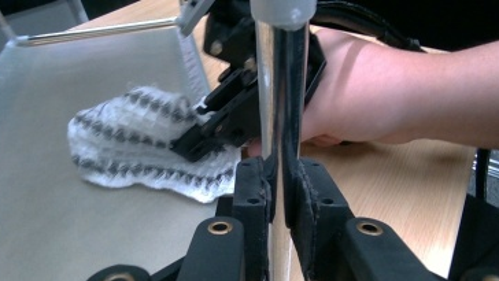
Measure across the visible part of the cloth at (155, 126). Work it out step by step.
Actual size ≈ 7.7 cm
Edges: (146, 185), (162, 91)
Size in the image = √((162 - 146)² + (185 - 91)²) = 95 px
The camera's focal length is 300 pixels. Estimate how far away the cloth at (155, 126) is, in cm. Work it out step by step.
Distance = focal length · actual size / size in the image = 300 · 7.7 / 95 = 24.3 cm
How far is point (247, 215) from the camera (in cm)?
7.9
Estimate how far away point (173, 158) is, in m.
0.245
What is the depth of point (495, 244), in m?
0.235
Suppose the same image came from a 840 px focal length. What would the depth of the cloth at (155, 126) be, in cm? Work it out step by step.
Distance = focal length · actual size / size in the image = 840 · 7.7 / 95 = 68.1 cm
